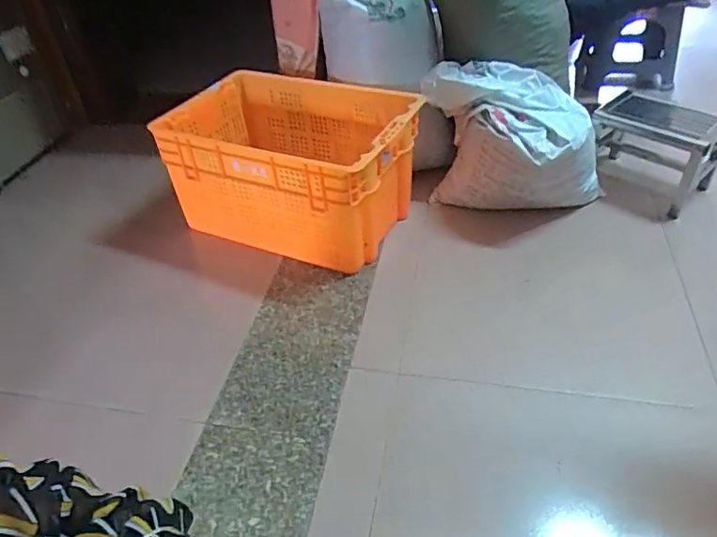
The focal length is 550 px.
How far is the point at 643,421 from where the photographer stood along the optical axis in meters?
0.97

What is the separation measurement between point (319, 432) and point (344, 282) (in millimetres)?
424

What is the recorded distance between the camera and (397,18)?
5.025ft

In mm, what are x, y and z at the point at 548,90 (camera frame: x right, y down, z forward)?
(521, -489, 1511)

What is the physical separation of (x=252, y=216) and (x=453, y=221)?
1.838 feet

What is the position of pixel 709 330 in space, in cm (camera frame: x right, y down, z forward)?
(100.1, 17.9, 157.2)

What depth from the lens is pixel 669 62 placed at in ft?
7.36

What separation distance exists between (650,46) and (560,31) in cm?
103.4

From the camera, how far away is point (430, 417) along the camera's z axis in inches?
42.25

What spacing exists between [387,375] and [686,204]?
1124 mm

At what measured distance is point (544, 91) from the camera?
1500 mm

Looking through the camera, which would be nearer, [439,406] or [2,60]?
[439,406]

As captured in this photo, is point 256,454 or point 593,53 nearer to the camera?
point 256,454

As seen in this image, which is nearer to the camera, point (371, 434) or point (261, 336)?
point (371, 434)

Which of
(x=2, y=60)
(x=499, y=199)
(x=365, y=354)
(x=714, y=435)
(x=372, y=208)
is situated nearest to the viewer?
(x=714, y=435)

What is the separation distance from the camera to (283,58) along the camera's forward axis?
1.77 meters

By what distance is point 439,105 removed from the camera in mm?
1517

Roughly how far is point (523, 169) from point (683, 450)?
72.8 cm

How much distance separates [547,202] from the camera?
1.52m

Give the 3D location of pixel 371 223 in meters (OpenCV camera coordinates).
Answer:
(0.033, -0.111, 1.369)

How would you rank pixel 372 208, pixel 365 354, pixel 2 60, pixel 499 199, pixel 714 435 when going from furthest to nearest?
pixel 2 60 > pixel 499 199 > pixel 372 208 > pixel 365 354 > pixel 714 435

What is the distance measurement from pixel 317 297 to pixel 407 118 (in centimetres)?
49.4

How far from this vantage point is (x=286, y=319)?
1296 mm
